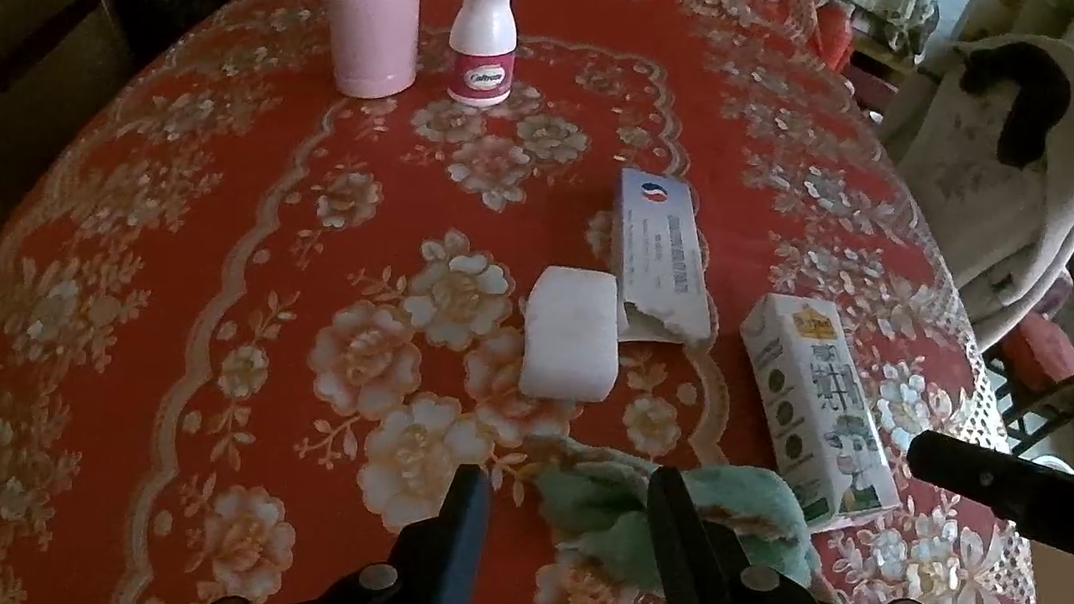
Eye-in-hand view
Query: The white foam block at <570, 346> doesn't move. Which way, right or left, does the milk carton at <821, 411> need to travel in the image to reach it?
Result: left
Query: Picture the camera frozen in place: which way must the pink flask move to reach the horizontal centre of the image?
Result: right
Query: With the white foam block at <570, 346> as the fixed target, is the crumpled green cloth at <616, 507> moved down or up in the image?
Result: up
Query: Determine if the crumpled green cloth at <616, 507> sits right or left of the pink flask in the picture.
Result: right
